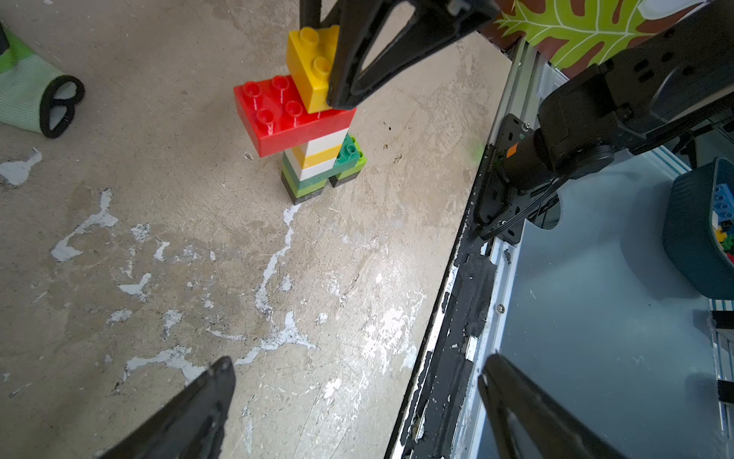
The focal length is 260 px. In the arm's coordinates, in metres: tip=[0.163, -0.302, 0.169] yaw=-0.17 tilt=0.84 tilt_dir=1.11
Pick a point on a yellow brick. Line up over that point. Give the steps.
Yellow brick: pixel (312, 45)
Going straight down, the gripper lands at: (310, 339)
Gap right in the image ≈ -0.028 m
Gap up in the image ≈ 0.136 m
Image right, in the arm's axes = (cos(yaw), sin(yaw)) = (cos(-0.17), sin(-0.17)) = (0.986, -0.169)
Image up, in the arm's axes = (-sin(yaw), cos(yaw)) = (0.169, 0.986)
Move = gap right × image right + gap up × image up = -0.028 × (0.986, -0.169) + 0.136 × (0.169, 0.986) = (-0.005, 0.139) m
New position = tip + move = (0.163, -0.302) + (-0.005, 0.139) = (0.158, -0.163) m
Distance to move = √((-0.005)² + 0.139²) = 0.139 m
Lined up before the move (within 0.02 m)? 0.139 ≥ 0.02, so no
